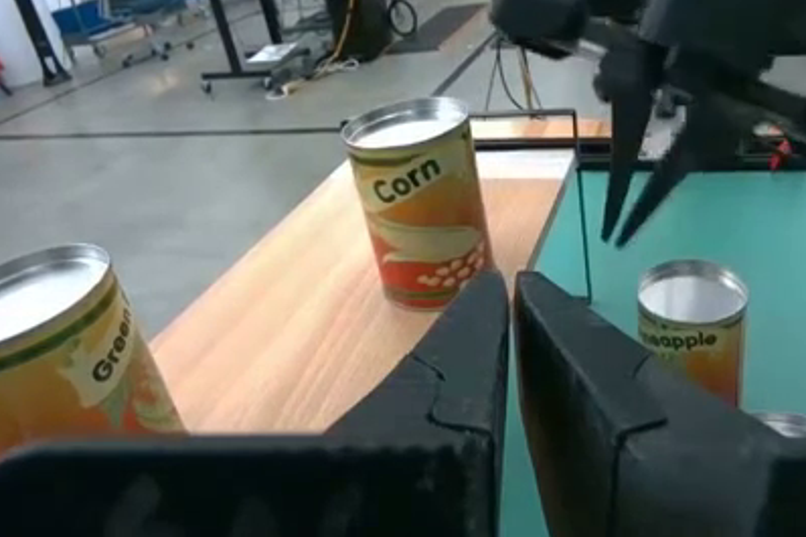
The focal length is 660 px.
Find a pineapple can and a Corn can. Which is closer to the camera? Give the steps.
Pineapple can: at (691, 321), depth ≈ 38.6 cm
Corn can: at (420, 199), depth ≈ 33.9 cm
Depths: 33.9 < 38.6
Closer to the camera: Corn can
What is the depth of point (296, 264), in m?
0.42
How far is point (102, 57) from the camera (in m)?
5.29
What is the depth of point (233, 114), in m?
3.95
